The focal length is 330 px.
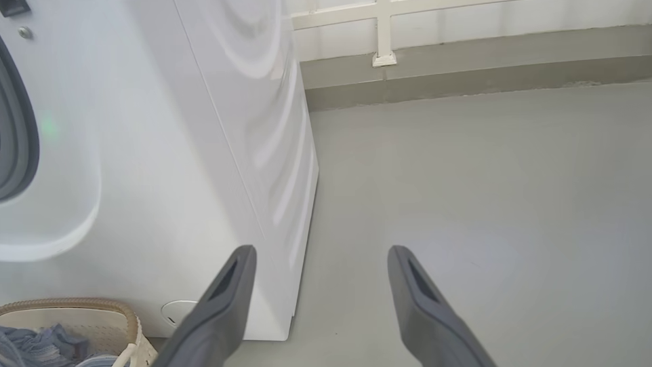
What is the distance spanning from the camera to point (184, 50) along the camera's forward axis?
23.8cm

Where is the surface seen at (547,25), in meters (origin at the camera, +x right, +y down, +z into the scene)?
(0.664, -0.473, 1.033)

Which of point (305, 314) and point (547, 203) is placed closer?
point (305, 314)

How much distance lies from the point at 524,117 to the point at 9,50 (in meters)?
0.912

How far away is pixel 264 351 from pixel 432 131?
0.626 m

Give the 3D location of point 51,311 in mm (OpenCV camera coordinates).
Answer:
(-374, 174, 420)

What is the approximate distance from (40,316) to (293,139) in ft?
1.434

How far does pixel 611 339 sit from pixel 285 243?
0.421 metres

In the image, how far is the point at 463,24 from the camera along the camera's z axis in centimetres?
105.7

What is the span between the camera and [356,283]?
0.521m

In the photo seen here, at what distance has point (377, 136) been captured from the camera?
0.859m

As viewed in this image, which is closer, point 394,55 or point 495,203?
point 495,203

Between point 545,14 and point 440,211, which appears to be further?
point 545,14

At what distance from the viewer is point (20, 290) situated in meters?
0.414

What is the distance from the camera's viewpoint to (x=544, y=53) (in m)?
0.912

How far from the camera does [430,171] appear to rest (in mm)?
713

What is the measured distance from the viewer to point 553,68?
87.1cm
